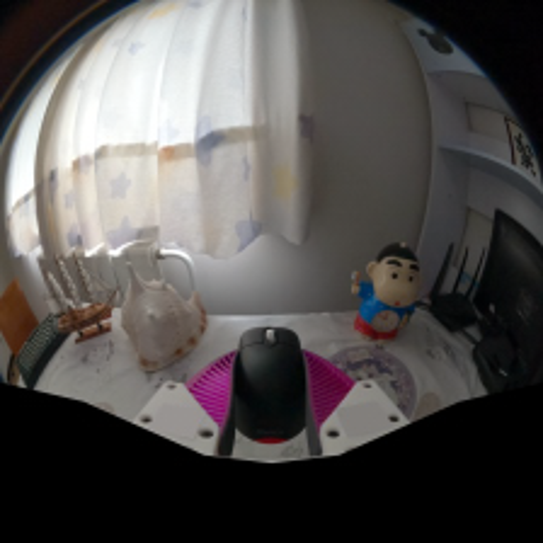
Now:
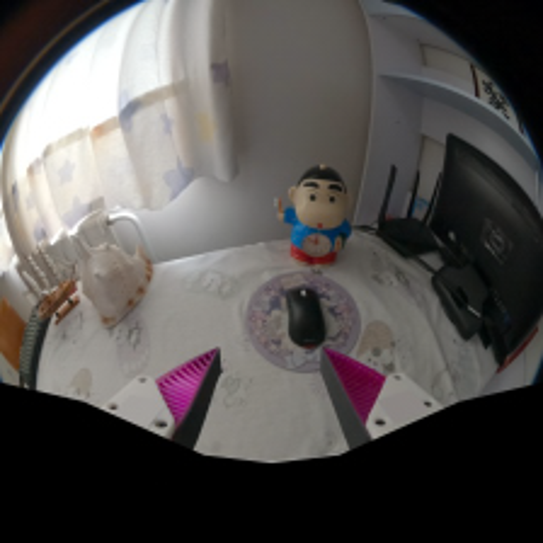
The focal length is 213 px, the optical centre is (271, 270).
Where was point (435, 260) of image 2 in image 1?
[475, 332]
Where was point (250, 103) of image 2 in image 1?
[327, 165]
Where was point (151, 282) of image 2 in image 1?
[204, 335]
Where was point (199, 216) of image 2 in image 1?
[257, 274]
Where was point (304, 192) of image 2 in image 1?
[385, 269]
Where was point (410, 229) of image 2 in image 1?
[457, 304]
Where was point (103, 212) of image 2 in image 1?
[154, 243]
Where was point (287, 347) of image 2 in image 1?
hidden
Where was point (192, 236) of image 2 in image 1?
[245, 292]
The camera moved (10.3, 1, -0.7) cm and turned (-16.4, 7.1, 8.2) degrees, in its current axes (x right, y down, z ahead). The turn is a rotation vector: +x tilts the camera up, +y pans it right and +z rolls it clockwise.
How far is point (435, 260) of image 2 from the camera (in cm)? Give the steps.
Match in image 1: (475, 332)
Lens distortion: too large to triangulate
Depth by eye ≈ 52.0 cm
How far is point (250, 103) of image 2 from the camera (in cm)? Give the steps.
Match in image 1: (327, 165)
Lens distortion: too large to triangulate
Depth by eye ≈ 45.9 cm
